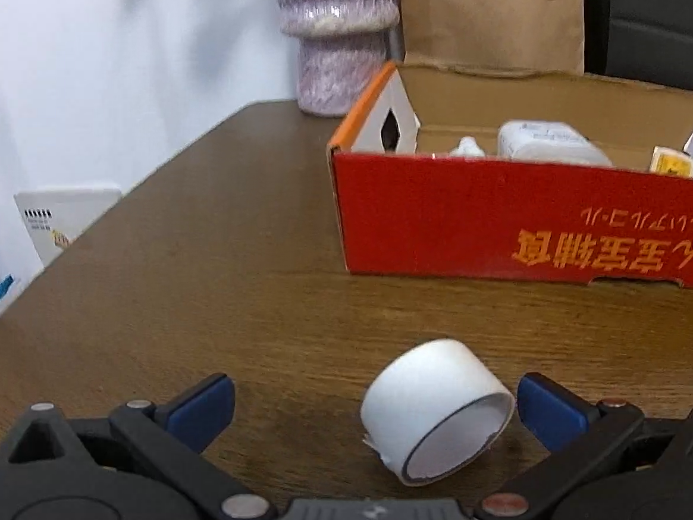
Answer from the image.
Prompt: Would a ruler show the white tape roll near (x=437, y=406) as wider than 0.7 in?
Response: yes

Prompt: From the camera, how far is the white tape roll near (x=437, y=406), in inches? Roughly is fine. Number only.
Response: 5

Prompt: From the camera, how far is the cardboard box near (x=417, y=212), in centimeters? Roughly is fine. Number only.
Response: 21

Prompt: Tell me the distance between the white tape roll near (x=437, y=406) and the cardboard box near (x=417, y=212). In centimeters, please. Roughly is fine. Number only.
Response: 11

